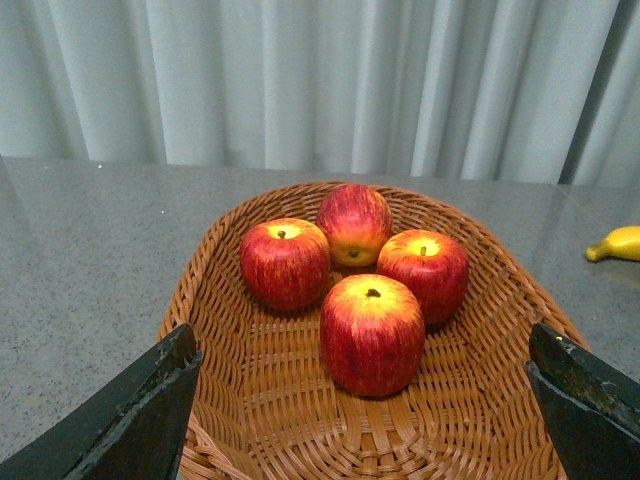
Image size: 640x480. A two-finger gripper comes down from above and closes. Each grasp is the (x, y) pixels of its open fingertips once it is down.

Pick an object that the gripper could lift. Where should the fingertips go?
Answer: [[303, 326], [438, 347]]

